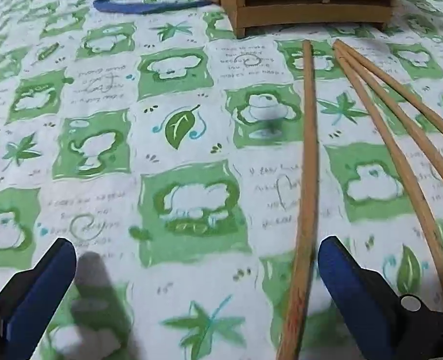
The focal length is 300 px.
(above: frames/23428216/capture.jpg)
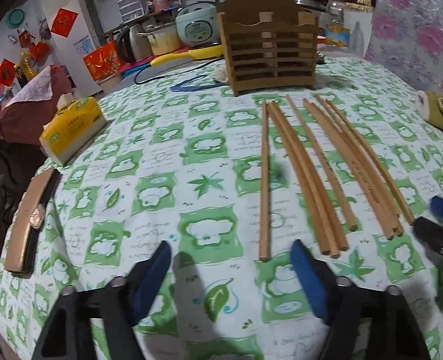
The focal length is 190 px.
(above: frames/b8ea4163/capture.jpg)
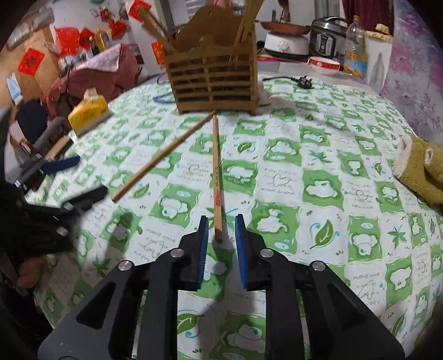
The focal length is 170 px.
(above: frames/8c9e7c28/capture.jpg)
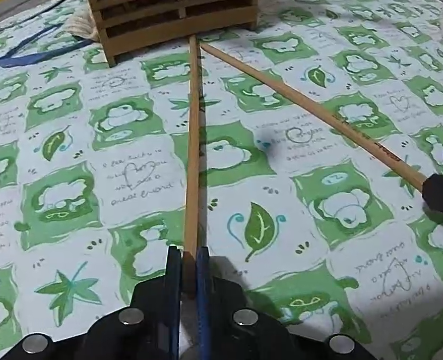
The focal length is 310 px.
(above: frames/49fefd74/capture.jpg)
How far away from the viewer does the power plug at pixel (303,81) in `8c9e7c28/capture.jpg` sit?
0.328 metres
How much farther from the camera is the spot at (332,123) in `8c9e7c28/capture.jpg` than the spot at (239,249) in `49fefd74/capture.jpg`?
0.085 metres
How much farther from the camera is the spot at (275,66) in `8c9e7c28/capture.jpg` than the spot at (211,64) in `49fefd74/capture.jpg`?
0.337 metres
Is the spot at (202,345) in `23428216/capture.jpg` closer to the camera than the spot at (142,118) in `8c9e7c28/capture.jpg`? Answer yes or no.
Yes
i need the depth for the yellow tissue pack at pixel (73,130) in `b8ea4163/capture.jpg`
0.243 metres
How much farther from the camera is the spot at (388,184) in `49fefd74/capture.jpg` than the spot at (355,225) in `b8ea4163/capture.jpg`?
0.043 metres
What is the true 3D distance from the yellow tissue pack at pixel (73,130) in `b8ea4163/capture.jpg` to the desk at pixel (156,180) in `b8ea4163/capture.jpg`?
0.214 metres
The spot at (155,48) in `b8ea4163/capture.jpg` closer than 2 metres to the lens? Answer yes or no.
Yes
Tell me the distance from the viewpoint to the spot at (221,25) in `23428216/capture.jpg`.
0.201 metres
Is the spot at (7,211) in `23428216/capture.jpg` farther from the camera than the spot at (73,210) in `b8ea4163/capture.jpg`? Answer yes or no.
No
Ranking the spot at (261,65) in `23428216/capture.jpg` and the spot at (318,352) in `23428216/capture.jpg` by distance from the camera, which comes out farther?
The spot at (261,65) in `23428216/capture.jpg`
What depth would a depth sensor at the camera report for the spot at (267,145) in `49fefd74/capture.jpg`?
0.172 metres
